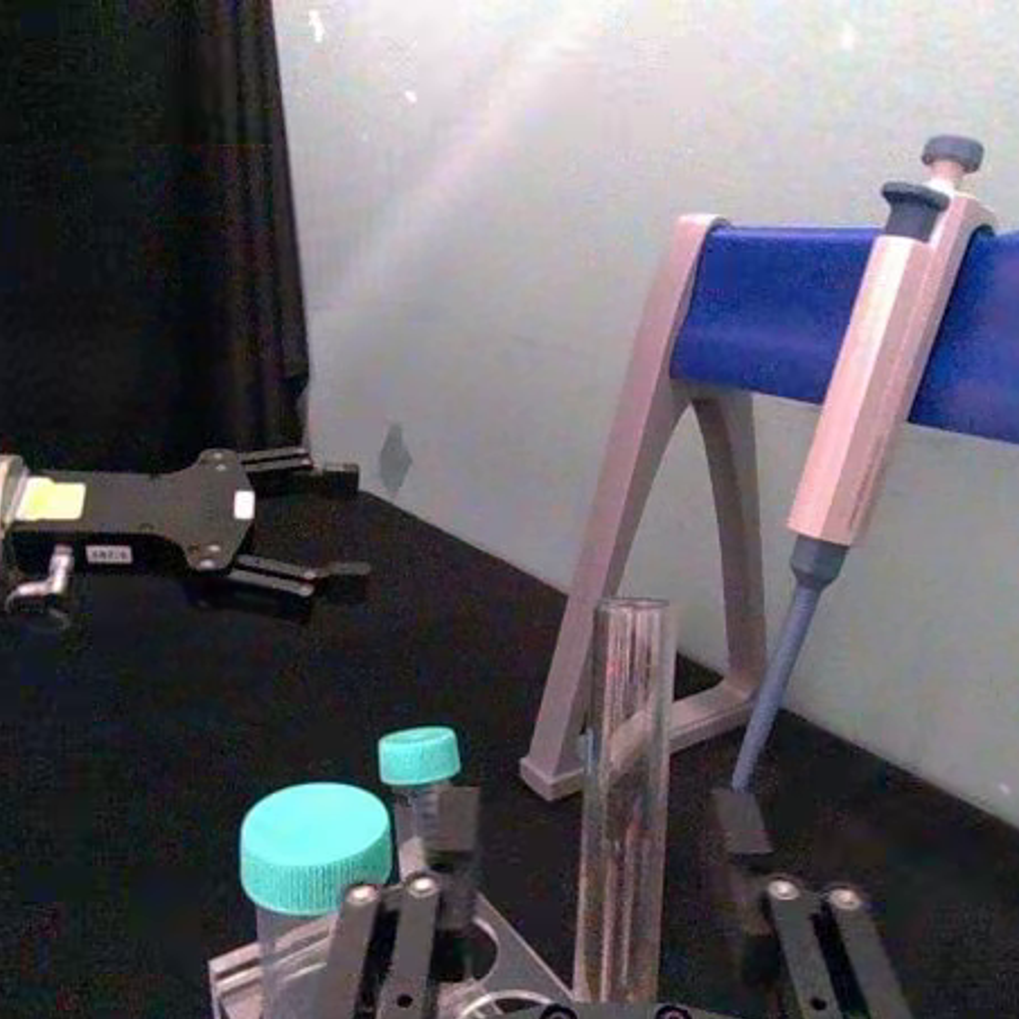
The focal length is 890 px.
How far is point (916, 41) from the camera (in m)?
0.405
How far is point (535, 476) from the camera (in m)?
0.698
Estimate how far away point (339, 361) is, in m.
0.930
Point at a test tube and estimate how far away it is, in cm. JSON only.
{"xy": [634, 643], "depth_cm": 18.9}
